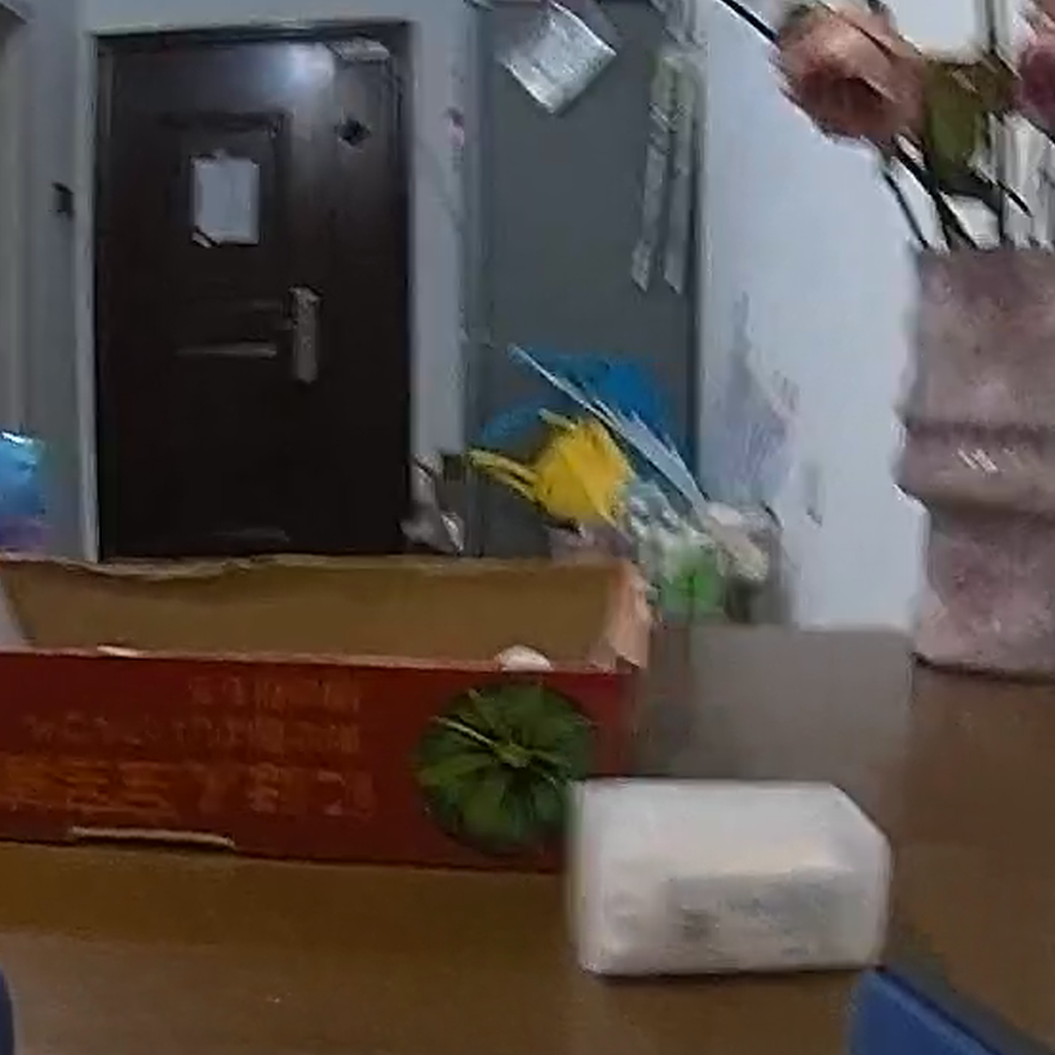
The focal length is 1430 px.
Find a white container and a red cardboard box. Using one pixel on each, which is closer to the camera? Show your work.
White container: at (693, 878), depth ≈ 36.6 cm
Red cardboard box: at (290, 706), depth ≈ 45.3 cm
Comparison: 36.6 < 45.3
Closer: white container
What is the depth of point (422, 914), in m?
0.42
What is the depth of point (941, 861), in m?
0.46
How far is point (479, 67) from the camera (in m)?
3.12
